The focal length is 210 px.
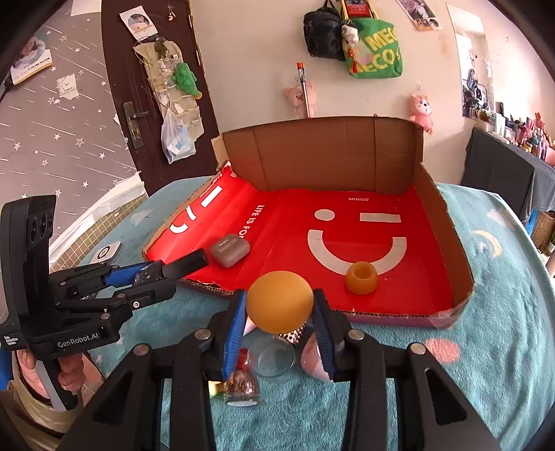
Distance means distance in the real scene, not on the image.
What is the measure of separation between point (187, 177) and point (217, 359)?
51.46 inches

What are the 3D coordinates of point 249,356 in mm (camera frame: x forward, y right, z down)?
(171, -26, 104)

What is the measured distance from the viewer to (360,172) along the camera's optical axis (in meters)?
0.33

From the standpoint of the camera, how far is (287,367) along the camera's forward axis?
0.16 m

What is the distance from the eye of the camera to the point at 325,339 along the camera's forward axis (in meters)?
0.08

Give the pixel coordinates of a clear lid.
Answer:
(272, 356)

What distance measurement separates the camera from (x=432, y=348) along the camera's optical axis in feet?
0.46

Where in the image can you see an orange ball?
[279, 302]

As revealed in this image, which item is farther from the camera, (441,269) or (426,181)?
(426,181)

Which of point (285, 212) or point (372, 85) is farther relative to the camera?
point (372, 85)

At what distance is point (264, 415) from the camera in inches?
5.18

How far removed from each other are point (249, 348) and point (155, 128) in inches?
46.03

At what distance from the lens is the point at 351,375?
6.3cm

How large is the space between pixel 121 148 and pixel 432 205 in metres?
1.05

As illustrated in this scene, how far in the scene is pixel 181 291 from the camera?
0.844ft

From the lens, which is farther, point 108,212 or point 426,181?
point 108,212

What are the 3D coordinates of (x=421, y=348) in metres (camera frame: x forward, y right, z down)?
(0.061, 0.056, 0.042)

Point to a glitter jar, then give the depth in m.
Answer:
[242, 385], 0.138 m

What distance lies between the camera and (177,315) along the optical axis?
22.8 centimetres

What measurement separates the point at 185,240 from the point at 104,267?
149mm
